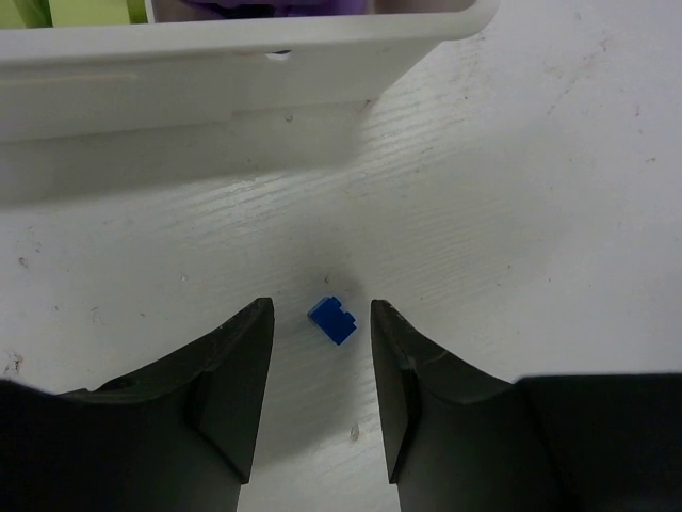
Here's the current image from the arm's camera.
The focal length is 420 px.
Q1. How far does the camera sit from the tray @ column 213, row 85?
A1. approximately 12 centimeters

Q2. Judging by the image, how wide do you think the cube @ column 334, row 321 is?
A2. approximately 1 centimeter

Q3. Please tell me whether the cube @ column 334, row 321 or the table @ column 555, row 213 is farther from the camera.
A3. the table

